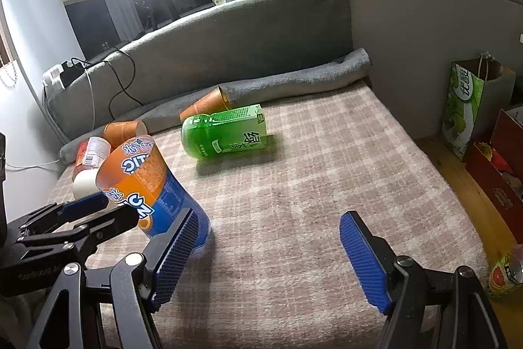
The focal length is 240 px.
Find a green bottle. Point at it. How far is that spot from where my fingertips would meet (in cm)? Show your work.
Where the fingertips would meet: pixel (268, 216), depth ~ 12.9 cm
Green bottle: pixel (234, 130), depth ~ 31.5 cm
Forward = object depth - fingertip depth = 31.5 - 12.9 = 18.6 cm
Right of the fingertips ~ -4.4 cm
Down from the fingertips ~ -6.6 cm
Straight-line distance = sqrt(forward**2 + right**2 + down**2) = sqrt(18.6**2 + (-4.4)**2 + (-6.6)**2) = 20.2 cm
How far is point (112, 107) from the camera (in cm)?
49.4
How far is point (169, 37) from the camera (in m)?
0.403
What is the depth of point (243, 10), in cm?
38.0
